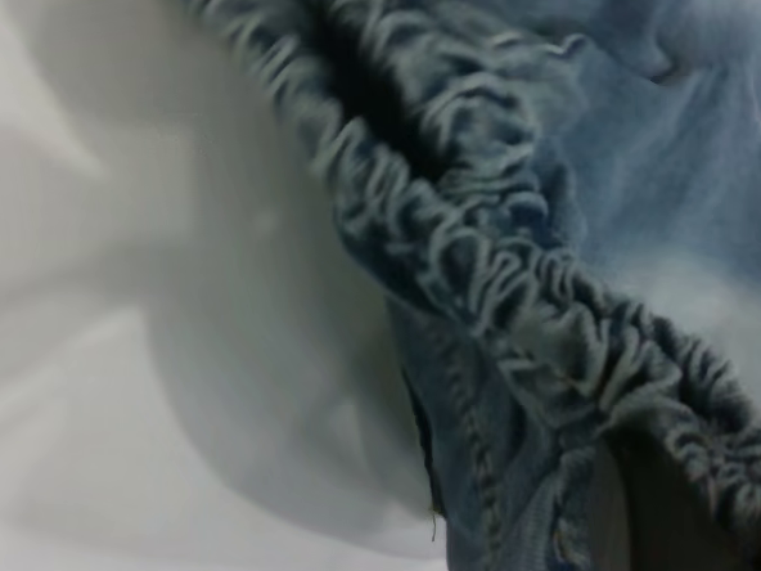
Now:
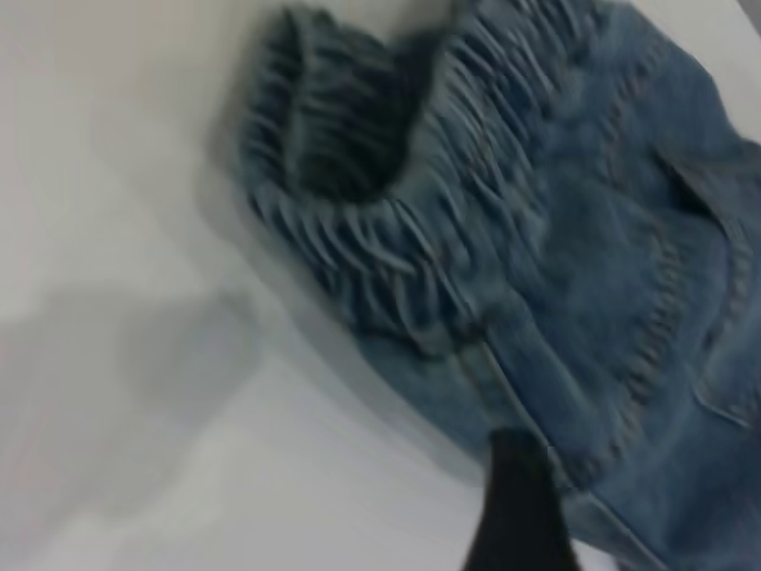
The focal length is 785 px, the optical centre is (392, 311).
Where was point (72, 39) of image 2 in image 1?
out of view
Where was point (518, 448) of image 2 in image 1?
on the gripper
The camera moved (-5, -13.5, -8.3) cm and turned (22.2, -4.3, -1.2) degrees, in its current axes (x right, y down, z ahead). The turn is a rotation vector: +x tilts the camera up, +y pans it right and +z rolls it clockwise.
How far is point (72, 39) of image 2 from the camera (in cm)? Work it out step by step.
In image 1: out of view, so can't triangulate
Estimated depth: about 18.0 cm
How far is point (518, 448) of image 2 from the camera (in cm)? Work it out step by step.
In image 1: it moves with the camera, so can't triangulate
Estimated depth: about 11.8 cm
